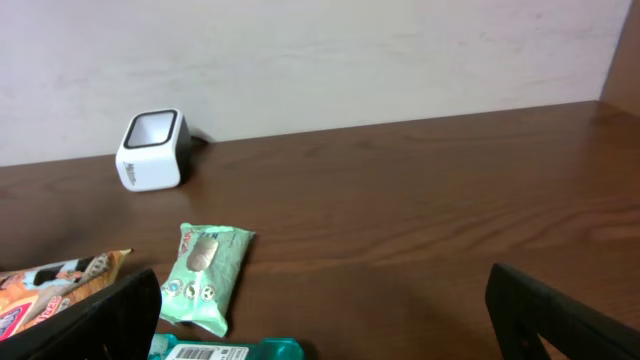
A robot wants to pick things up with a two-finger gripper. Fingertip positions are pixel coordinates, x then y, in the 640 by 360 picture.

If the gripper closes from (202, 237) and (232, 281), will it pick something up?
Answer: No

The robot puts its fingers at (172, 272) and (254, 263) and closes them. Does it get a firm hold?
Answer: Yes

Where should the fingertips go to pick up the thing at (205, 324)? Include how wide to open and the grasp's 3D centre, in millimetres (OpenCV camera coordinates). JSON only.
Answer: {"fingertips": [[165, 294], [254, 256]], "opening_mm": 88, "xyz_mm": [-103, 94, 317]}

